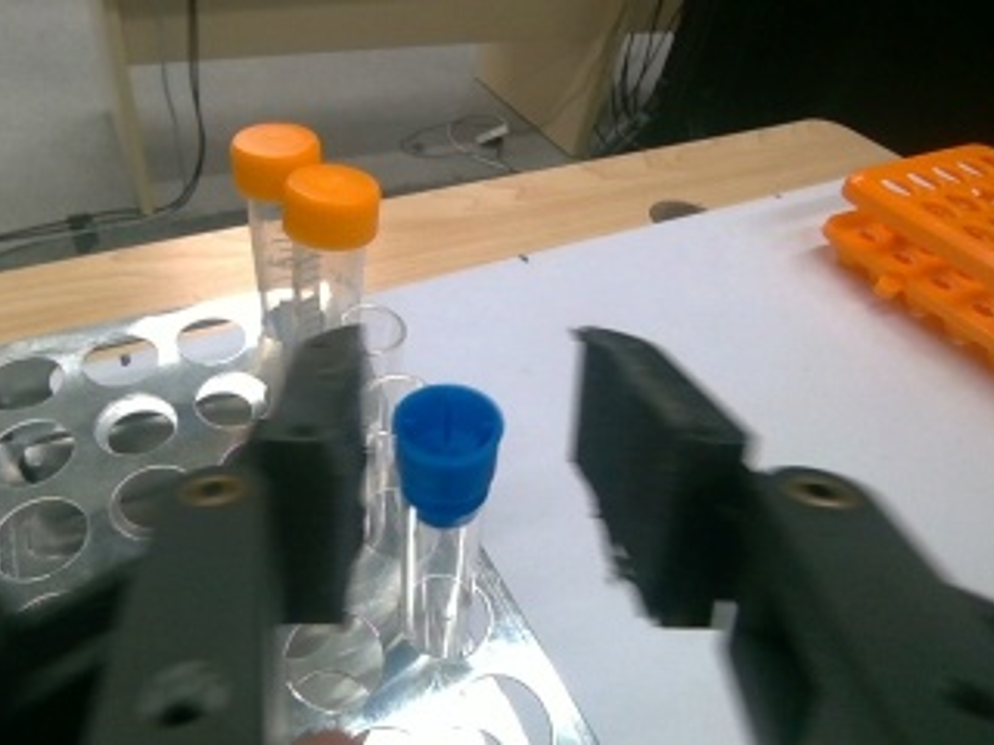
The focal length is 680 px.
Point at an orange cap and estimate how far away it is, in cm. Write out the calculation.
Position in the image: (274, 147)
Edge pixels: (231, 162), (315, 162)
Size in pixels = 315 - 231 = 84 px
True size ≈ 2.0 cm
Depth = focal length * true size / size in pixels = 680 * 2.0 / 84 = 16.2 cm
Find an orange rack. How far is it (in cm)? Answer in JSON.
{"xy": [948, 234], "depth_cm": 32.2}
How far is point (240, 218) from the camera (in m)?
1.560
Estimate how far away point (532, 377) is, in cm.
29.1
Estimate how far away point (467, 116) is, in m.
2.036
